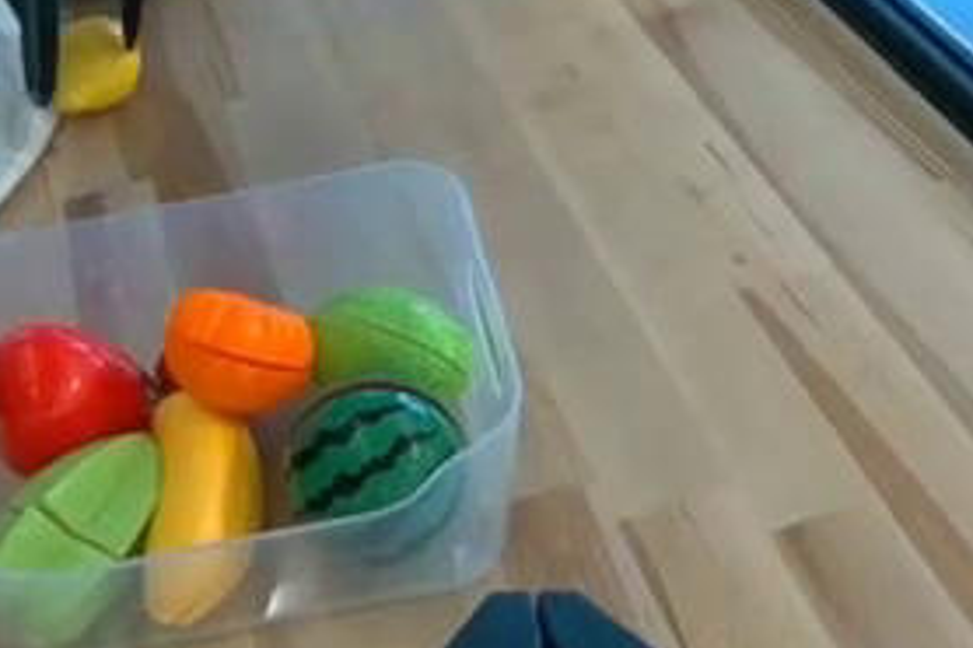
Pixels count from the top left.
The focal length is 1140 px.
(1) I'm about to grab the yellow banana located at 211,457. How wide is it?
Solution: 32 millimeters
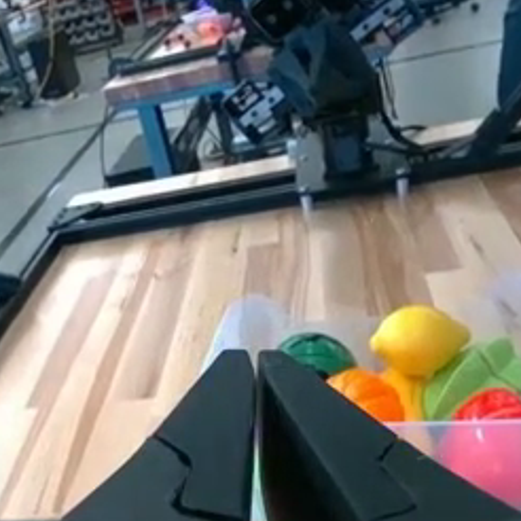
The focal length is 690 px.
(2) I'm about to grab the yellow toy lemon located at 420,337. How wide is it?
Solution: 46 millimeters
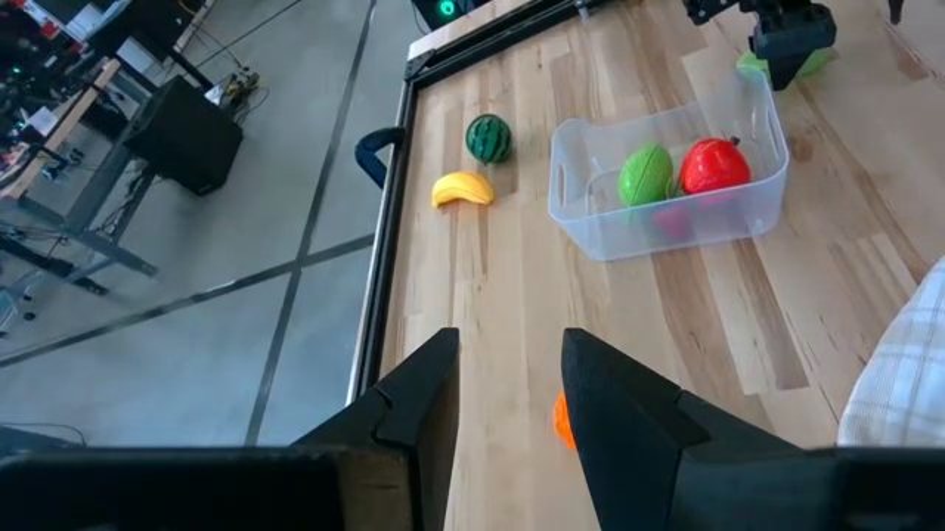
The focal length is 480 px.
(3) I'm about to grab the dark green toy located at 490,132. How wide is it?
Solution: 59 millimeters
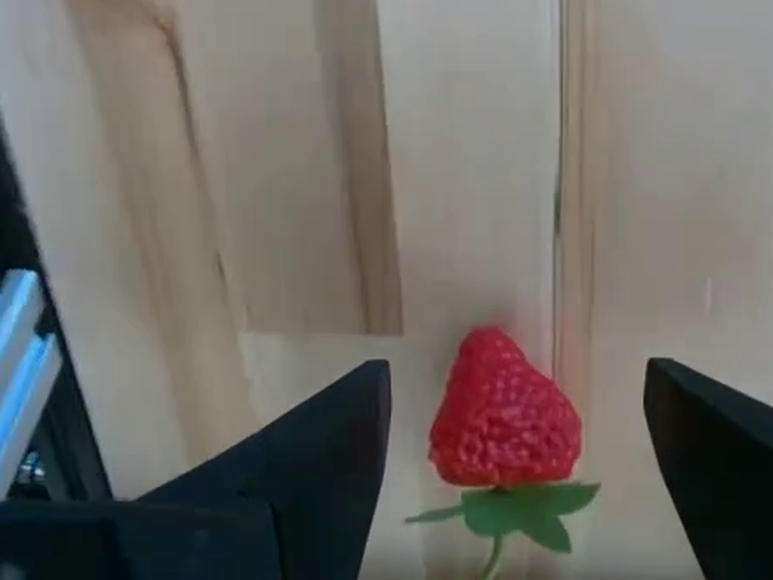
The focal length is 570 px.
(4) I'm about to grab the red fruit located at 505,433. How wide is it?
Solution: 28 millimeters
